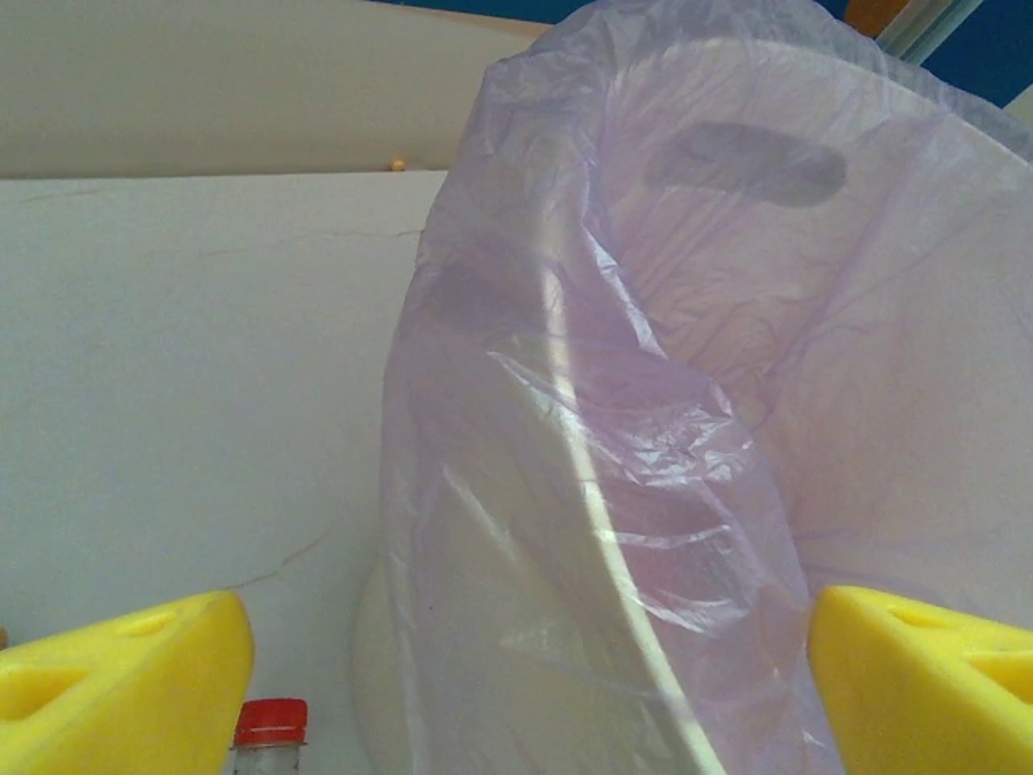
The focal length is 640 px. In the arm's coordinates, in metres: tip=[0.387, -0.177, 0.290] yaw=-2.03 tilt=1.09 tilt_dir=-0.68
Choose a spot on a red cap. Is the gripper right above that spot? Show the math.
Red cap: pixel (271, 724)
Going straight down, the gripper lands at: (313, 755)
Offset right in the image ≈ -0.023 m
Offset up in the image ≈ 0.009 m
Image right, in the arm's axes = (cos(yaw), sin(yaw)) = (cos(-2.03), sin(-2.03)) = (-0.443, -0.896)
Image up, in the arm's axes = (-sin(yaw), cos(yaw)) = (0.896, -0.443)
Move = offset right * image right + offset up * image up = -0.023 * (-0.443, -0.896) + 0.009 * (0.896, -0.443) = (0.018, 0.017) m
New position = tip + move = (0.387, -0.177) + (0.018, 0.017) = (0.405, -0.160) m
Distance to move = sqrt(0.018^2 + 0.017^2) = 0.025 m
Lined up (within 0.02 m)? 0.025 >= 0.02, so no
